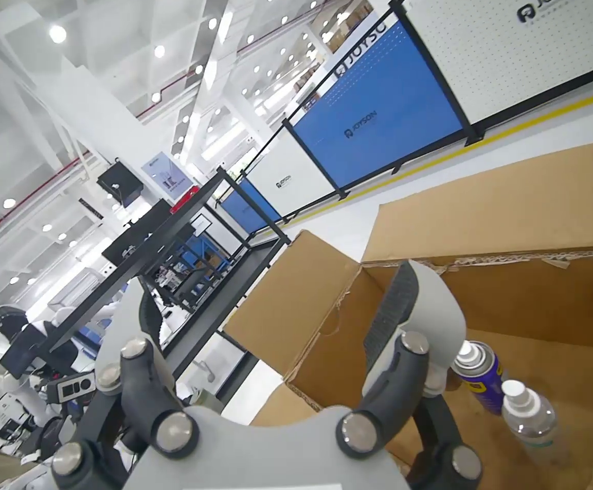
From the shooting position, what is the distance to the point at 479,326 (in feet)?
1.189

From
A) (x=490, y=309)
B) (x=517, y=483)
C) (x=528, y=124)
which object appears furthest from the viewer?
(x=528, y=124)

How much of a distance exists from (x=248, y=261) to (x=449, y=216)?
83.8cm

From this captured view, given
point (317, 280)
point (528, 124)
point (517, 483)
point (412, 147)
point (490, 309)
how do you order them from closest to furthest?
point (517, 483) → point (490, 309) → point (317, 280) → point (528, 124) → point (412, 147)

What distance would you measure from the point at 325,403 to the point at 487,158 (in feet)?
6.816

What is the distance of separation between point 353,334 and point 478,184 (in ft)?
0.913

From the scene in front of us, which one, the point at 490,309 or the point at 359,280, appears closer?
the point at 490,309

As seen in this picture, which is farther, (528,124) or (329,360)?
(528,124)

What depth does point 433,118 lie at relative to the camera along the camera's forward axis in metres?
2.202

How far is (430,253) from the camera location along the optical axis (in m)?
0.331

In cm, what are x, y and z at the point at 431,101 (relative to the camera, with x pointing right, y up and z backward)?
(111.4, 117.6, -212.6)

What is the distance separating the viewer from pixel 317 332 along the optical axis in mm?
380

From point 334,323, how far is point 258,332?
0.392ft

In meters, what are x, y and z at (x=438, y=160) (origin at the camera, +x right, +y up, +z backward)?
(1.230, 0.714, -2.248)

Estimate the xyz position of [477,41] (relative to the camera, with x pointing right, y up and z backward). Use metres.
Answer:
(1.232, 1.371, -1.679)

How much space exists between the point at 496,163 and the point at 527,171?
5.934 ft

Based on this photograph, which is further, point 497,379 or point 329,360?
point 329,360

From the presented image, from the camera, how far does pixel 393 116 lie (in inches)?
93.17

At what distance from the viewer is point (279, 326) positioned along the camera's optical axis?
37.4 cm

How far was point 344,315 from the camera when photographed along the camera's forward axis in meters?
0.403

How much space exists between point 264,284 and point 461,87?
2.402 metres

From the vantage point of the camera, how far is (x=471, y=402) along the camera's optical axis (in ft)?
1.030

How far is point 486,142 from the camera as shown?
1.925 metres
